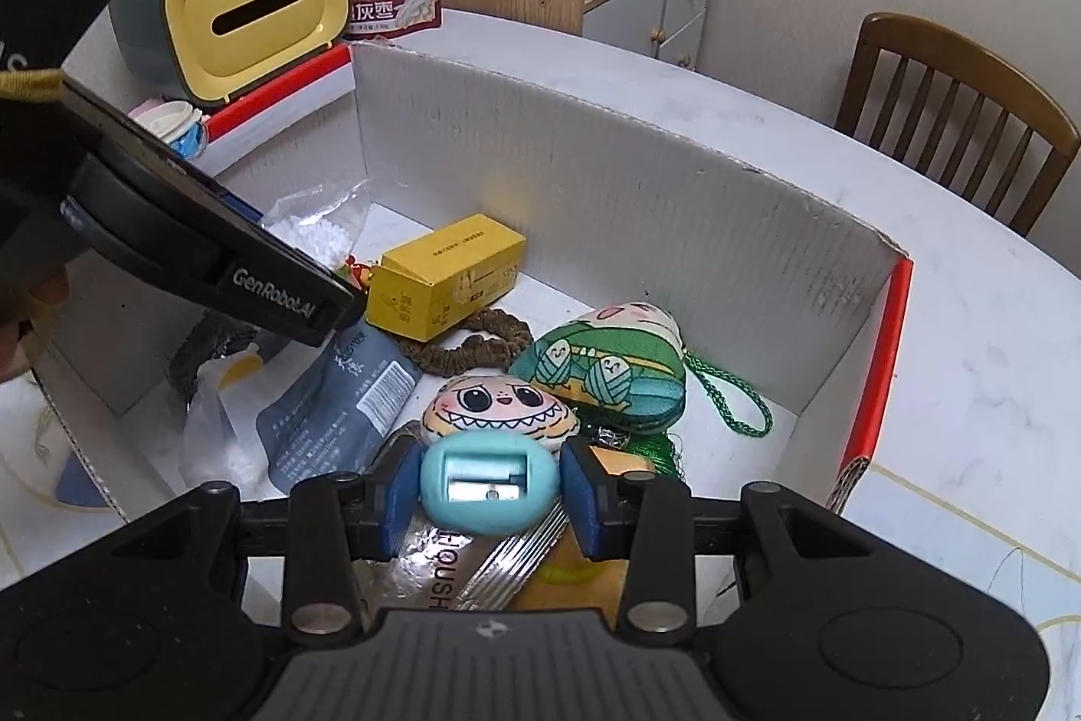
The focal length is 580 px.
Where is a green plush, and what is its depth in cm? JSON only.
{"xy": [610, 368], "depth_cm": 20.4}
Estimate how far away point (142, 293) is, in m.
0.227
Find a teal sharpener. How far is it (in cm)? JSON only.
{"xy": [488, 479], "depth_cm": 13.3}
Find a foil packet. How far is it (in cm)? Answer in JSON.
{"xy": [446, 560], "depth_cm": 16.0}
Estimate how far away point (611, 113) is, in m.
0.213
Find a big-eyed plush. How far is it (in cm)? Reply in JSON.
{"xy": [496, 408], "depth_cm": 18.6}
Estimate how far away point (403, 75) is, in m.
0.264
